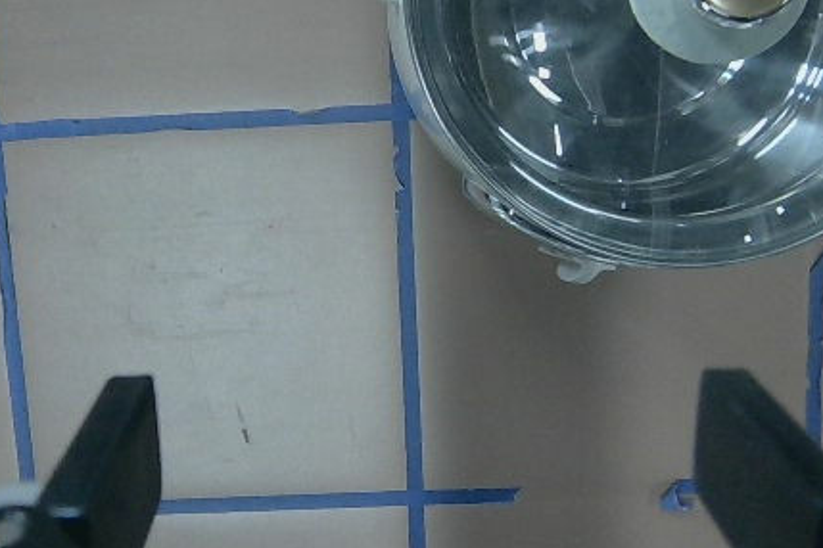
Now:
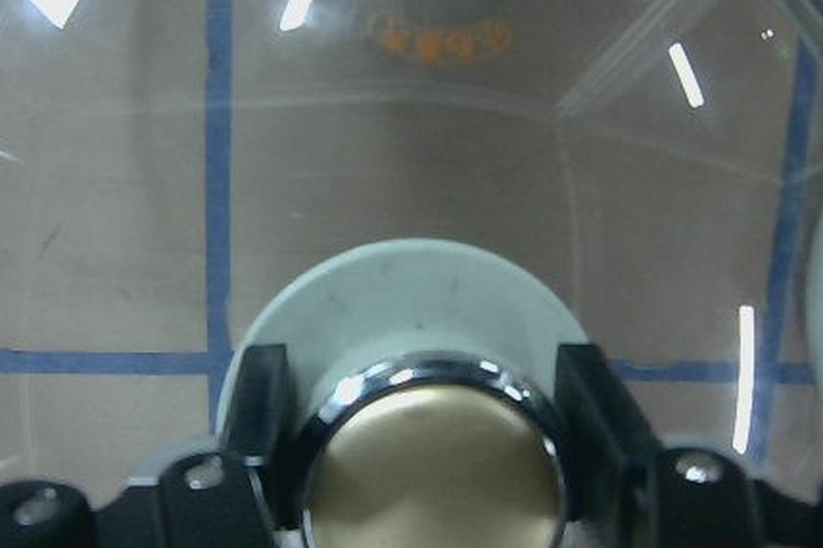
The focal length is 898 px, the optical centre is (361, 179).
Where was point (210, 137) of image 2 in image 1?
out of view
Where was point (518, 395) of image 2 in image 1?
moved
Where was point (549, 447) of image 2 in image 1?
on the gripper
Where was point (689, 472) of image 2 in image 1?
on the gripper
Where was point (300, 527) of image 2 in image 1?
on the gripper
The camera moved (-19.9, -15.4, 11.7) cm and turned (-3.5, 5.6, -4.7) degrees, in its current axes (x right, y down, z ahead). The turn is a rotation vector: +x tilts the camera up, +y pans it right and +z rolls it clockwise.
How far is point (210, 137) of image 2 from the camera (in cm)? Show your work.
In image 1: out of view, so can't triangulate
Depth by eye ≈ 35.2 cm
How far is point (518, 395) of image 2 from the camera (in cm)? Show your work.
In image 1: it moved, so can't triangulate
Depth by eye ≈ 13.1 cm
